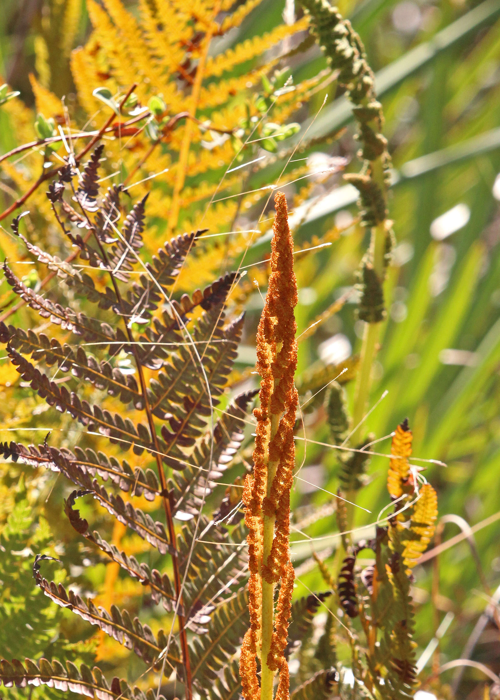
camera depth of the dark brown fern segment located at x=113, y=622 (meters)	0.463
